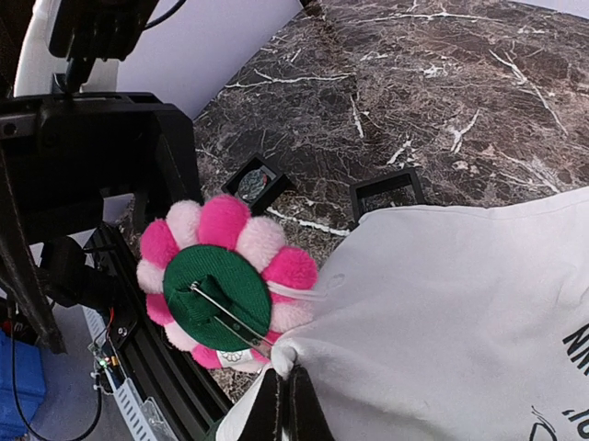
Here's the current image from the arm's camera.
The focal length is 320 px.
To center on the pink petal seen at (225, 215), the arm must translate left.
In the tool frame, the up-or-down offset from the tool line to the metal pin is 0.9 cm up.
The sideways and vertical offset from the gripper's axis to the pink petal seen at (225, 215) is 2.0 cm left and 4.6 cm up.
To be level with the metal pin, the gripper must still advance 1.4 cm.
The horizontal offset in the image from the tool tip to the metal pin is 1.6 cm left.
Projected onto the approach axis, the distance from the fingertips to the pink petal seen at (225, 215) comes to 2.8 cm.
